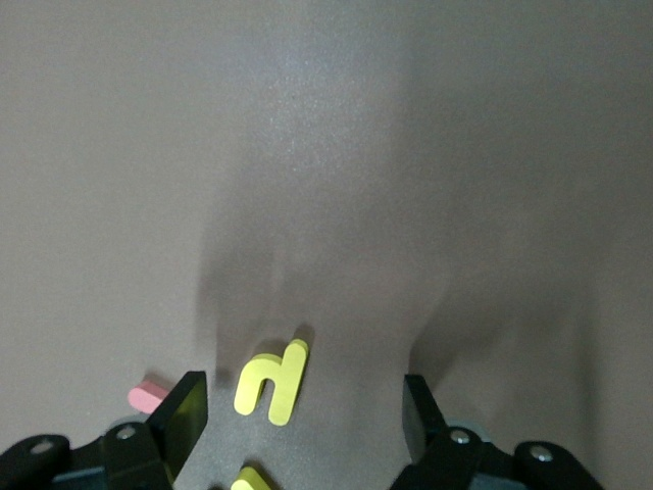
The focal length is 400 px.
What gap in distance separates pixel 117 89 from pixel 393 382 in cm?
16.2

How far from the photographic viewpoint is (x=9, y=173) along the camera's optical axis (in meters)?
0.17

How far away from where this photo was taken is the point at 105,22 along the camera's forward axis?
159 millimetres

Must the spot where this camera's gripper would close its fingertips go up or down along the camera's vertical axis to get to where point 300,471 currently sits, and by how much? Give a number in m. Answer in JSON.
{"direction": "down", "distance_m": 0.029}

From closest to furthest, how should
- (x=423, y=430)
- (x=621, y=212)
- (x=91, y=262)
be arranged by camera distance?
(x=423, y=430) < (x=621, y=212) < (x=91, y=262)

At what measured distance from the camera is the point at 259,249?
0.16 meters

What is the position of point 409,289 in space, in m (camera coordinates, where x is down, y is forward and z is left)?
(0.015, 0.152, -0.031)

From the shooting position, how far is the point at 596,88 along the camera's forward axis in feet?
0.46

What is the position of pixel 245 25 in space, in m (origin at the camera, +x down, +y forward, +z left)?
(-0.087, 0.152, 0.033)

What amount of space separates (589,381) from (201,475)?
16.0cm

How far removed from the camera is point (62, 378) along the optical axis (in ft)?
0.56

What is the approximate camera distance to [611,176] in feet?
0.46

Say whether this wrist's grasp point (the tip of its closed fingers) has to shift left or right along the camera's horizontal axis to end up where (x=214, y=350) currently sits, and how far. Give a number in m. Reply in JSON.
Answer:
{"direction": "left", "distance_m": 0.037}

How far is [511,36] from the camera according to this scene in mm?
142

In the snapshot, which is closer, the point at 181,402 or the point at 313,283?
the point at 181,402

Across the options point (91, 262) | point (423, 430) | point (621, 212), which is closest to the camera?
point (423, 430)

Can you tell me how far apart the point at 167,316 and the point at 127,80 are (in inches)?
3.86

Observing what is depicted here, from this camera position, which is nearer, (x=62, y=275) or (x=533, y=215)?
(x=533, y=215)

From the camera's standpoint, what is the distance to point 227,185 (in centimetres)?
15.7

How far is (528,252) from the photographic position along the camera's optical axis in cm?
14.6

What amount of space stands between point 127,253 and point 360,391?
11.1 cm

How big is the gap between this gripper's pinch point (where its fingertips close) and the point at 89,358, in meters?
0.09

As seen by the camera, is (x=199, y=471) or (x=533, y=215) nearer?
(x=533, y=215)

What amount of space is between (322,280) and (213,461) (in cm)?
9.1

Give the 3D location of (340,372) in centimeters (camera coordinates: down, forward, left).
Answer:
(4.9, 15.7, -0.4)

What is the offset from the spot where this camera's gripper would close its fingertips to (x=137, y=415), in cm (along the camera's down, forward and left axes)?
(0.9, 0.4, 7.2)
